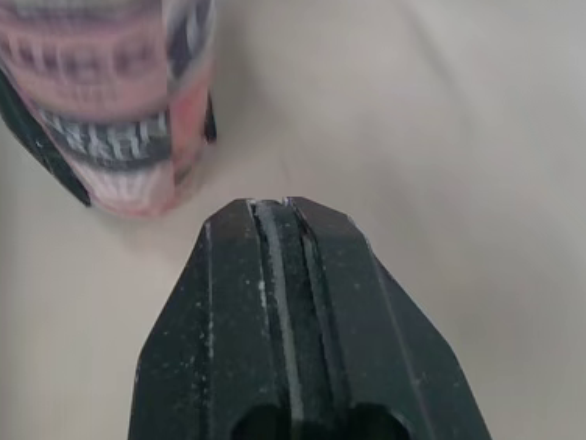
How much distance separates the camera from the spot at (119, 17)?
=> 12.0 centimetres.
how far is the spot at (360, 333) from the spot at (421, 141) in real life
=> 21.3 centimetres.
Measure how far the spot at (183, 78) and the spot at (119, 17) are from each other.
=> 3.5 centimetres.
